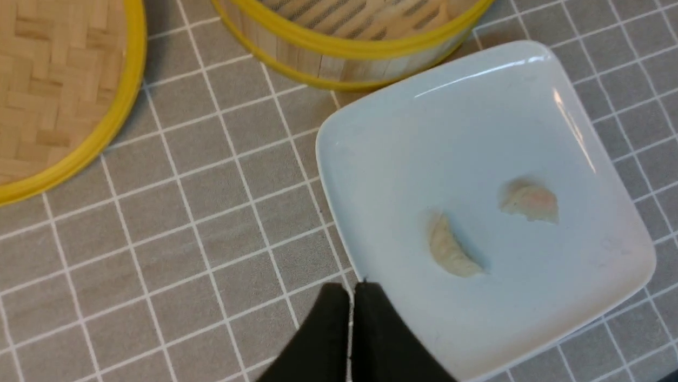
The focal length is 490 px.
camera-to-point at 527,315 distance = 39.8 centimeters.
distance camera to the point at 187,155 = 39.6 centimeters.
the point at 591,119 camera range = 44.9 centimeters.
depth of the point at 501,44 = 44.2 centimeters.
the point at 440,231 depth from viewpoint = 39.1 centimeters.
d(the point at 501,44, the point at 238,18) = 23.2 centimeters.
